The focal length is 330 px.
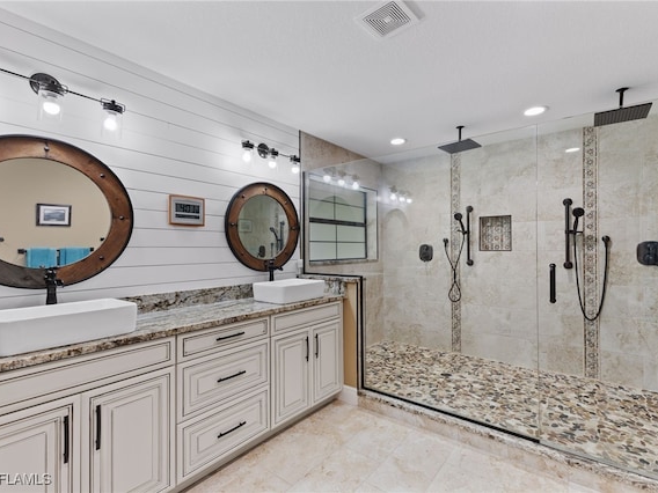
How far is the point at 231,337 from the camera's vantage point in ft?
6.52

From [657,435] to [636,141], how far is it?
2.04 meters

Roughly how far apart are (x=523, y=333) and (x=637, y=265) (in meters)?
1.11

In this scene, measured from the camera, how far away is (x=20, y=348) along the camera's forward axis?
1.32 metres

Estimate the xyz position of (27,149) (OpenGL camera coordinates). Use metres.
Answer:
(-1.52, 0.49, -1.72)

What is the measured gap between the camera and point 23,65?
1.73 meters

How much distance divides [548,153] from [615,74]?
3.39 feet

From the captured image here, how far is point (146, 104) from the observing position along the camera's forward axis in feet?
7.07

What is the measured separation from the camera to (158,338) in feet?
5.48

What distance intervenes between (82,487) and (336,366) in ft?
5.62

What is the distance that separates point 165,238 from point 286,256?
3.62 feet

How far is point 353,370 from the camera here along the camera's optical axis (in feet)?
9.16

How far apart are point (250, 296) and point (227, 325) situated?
0.76 metres

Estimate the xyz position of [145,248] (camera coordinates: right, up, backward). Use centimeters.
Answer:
(-116, -1, -213)

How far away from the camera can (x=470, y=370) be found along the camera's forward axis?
125 inches

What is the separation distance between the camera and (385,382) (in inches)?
115

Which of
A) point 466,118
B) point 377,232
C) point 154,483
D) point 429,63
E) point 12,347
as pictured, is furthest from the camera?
point 377,232

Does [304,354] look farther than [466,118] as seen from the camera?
No

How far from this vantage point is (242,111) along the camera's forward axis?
2.72 metres

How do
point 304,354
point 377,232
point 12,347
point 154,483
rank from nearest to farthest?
point 12,347 < point 154,483 < point 304,354 < point 377,232

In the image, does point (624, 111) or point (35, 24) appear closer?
point (35, 24)

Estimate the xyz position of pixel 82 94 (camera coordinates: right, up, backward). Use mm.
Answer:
(-1378, 855, -1906)

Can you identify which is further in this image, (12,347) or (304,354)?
(304,354)
